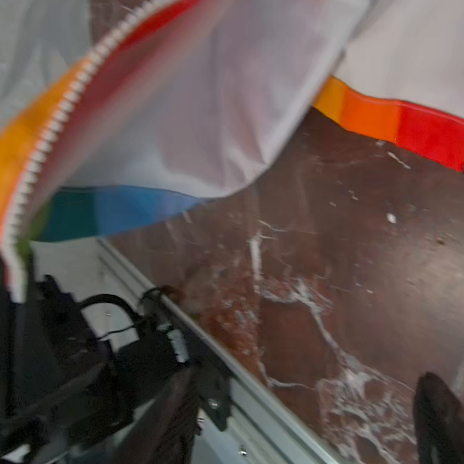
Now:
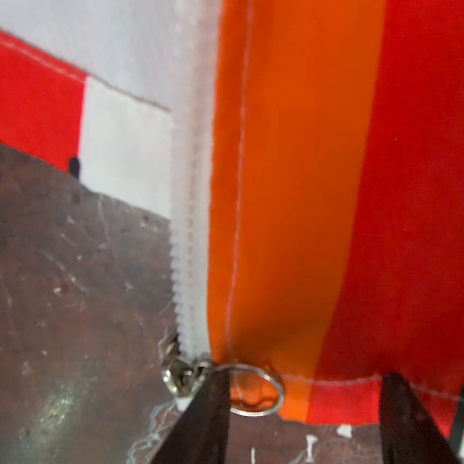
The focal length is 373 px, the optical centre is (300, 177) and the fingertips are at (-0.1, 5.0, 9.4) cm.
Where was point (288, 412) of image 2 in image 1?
out of view
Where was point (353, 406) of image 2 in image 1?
out of view
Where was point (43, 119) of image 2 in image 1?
[453, 146]
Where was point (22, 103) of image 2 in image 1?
[445, 140]
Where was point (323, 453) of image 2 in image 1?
out of view
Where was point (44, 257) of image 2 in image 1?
[438, 220]
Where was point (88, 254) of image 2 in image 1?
[463, 217]
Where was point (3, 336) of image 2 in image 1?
[405, 268]
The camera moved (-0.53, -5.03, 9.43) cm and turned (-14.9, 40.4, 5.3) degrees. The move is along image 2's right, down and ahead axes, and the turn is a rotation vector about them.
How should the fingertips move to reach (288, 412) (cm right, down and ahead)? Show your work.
Same point in image 1: out of view, so can't triangulate
Estimated depth: about 10.2 cm
Right of the camera: about -0.3 cm
Down from the camera: about 6.0 cm
Offset = (right, down, depth) - fingertips = (-0.3, 6.0, 10.2) - (-0.1, 5.0, 9.4) = (-0.2, 1.0, 0.8) cm
Between the fingers? maybe
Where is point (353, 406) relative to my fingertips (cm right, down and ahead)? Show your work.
Same point in image 1: out of view, so can't triangulate
Estimated depth: about 9.9 cm
Right of the camera: about 1.4 cm
Down from the camera: about 5.7 cm
Offset = (right, down, depth) - fingertips = (1.4, 5.7, 9.9) - (-0.1, 5.0, 9.4) = (1.5, 0.7, 0.5) cm
Between the fingers? yes
